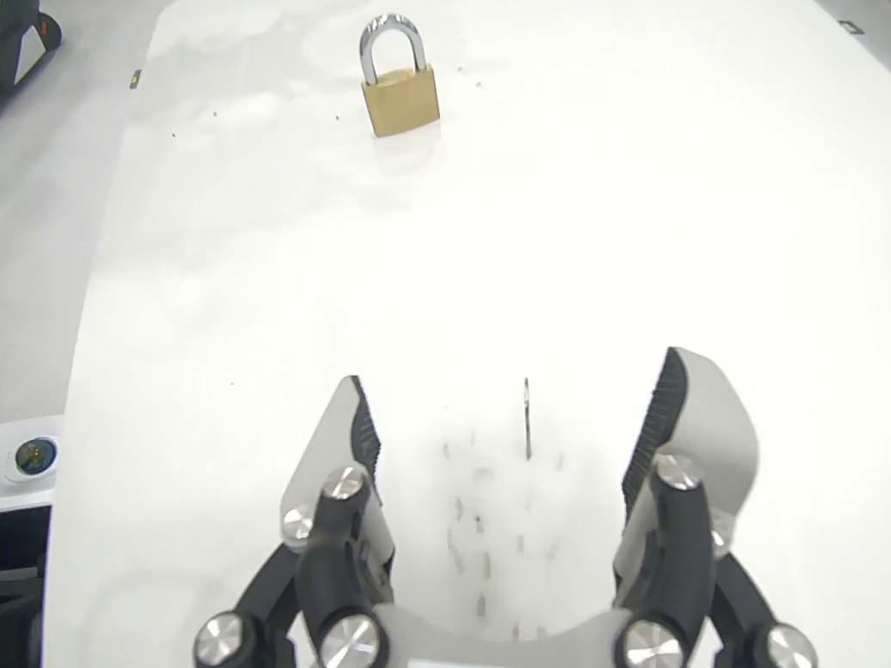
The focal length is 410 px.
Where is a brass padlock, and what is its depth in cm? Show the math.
Pixel: (402, 100)
Opposite edges: (363, 80), (427, 65)
Span in the image = √((427 − 363)² + (80 − 65)²) = 66 px
Physical span ≈ 4.0 cm
Depth = focal length × physical span ÷ span in the image = 410 × 4.0 ÷ 66 = 24.8 cm
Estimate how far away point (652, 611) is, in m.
0.063
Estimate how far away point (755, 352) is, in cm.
19.9
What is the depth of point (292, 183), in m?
0.250
